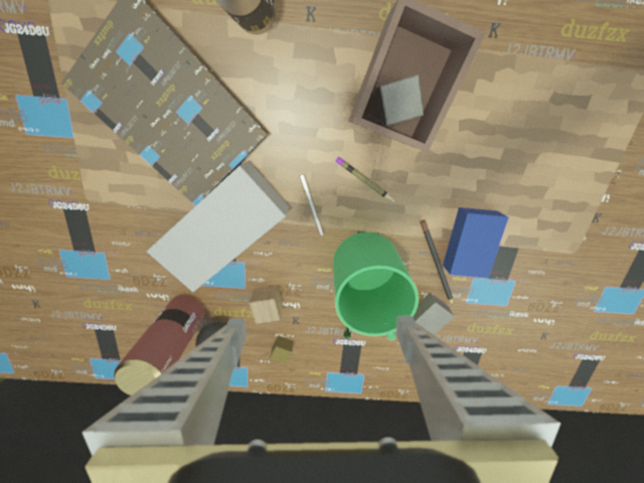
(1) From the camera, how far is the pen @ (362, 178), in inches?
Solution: about 14.5 inches
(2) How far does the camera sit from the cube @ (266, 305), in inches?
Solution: about 16.1 inches
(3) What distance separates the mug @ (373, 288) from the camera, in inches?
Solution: about 17.0 inches
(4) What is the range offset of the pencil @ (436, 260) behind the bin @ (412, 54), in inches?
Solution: about 3.4 inches
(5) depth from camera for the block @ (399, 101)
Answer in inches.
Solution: about 12.0 inches
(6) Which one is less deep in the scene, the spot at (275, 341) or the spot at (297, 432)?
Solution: the spot at (275, 341)
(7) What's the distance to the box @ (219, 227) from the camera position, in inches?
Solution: about 14.1 inches
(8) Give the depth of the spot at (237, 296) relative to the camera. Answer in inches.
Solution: about 17.5 inches
